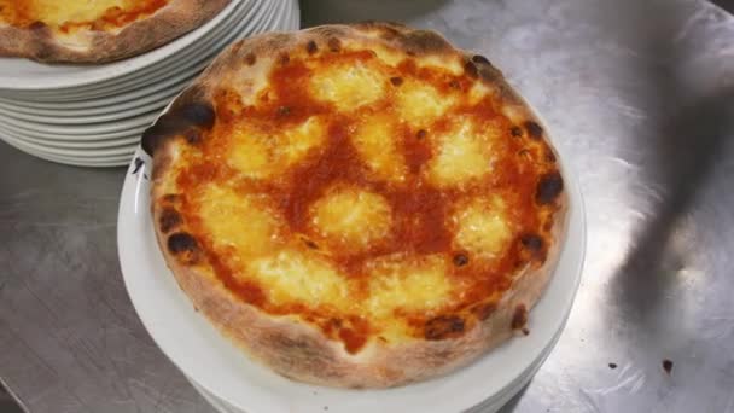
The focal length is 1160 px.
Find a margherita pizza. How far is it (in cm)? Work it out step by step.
Pixel: (356, 204)
Opposite edges: (146, 150), (559, 244)
Apparent size = √((559 - 146)² + (244 - 150)²) = 424 px
Physical size ≈ 30.5 cm
Distance = focal length · physical size / apparent size = 1160 · 30.5 / 424 = 83.4 cm
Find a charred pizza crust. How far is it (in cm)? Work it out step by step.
Pixel: (306, 338)
Opposite edges: (150, 128), (526, 331)
Apparent size = √((526 - 150)² + (331 - 128)²) = 427 px
Physical size ≈ 28.6 cm
Distance = focal length · physical size / apparent size = 1160 · 28.6 / 427 = 77.7 cm
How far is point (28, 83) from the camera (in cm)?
89.1
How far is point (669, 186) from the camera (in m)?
1.00
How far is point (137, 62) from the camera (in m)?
0.90
